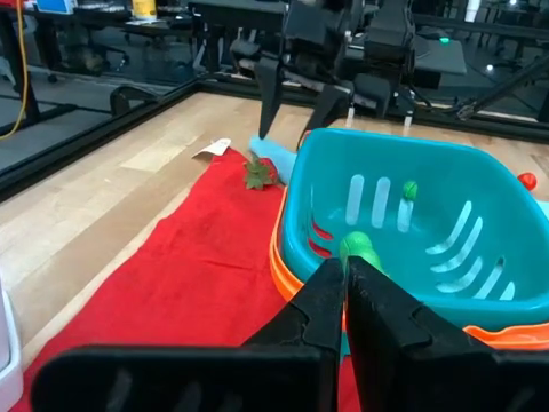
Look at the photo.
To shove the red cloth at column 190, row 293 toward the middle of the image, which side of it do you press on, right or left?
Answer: Left
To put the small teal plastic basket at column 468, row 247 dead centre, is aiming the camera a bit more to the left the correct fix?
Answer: No
